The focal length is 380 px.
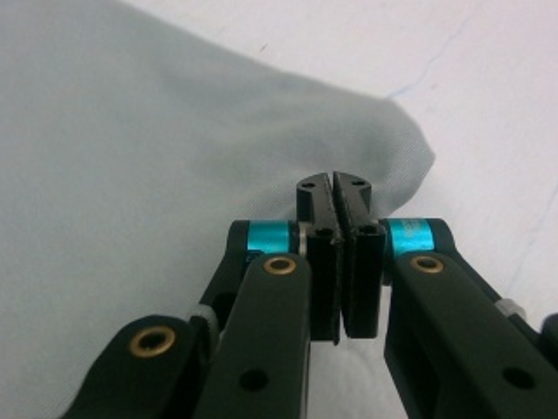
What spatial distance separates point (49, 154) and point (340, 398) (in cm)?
14.6

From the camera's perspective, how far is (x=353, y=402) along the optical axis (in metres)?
0.11

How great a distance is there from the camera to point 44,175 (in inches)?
6.06

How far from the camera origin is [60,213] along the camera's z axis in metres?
0.14

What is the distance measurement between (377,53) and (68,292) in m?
0.17

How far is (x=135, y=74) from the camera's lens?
18.5 centimetres

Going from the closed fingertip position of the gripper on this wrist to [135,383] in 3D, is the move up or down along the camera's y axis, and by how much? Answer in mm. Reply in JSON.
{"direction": "down", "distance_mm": 17}

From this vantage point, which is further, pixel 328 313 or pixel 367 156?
pixel 367 156

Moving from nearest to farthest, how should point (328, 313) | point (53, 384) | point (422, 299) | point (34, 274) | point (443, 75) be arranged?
point (422, 299) < point (328, 313) < point (53, 384) < point (34, 274) < point (443, 75)

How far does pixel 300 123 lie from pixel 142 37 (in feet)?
0.36

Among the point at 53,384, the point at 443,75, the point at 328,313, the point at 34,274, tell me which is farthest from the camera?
the point at 443,75

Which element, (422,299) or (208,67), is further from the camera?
(208,67)

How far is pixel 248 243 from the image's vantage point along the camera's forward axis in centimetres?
8.8

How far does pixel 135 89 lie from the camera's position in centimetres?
17.8

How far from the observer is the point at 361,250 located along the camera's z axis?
0.08 meters

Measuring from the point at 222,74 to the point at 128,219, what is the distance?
8.5 cm

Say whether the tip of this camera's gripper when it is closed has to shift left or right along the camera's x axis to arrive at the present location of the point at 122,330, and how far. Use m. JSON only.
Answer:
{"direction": "left", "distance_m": 0.037}

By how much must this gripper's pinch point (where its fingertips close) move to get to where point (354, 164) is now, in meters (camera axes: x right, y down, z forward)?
(0.016, -0.023, 0.030)

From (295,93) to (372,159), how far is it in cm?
5.2

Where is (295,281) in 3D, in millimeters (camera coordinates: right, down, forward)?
(3, 13, 69)

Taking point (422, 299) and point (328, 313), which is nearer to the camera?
point (422, 299)

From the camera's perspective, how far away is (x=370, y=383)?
0.11 meters

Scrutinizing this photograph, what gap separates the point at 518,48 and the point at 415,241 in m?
0.16

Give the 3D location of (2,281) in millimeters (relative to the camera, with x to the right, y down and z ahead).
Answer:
(-93, 24, 130)

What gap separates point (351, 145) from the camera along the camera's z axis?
14.8 cm

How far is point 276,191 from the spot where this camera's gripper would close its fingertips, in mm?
27

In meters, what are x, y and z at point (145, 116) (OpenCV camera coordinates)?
(-0.058, -0.041, 0.167)
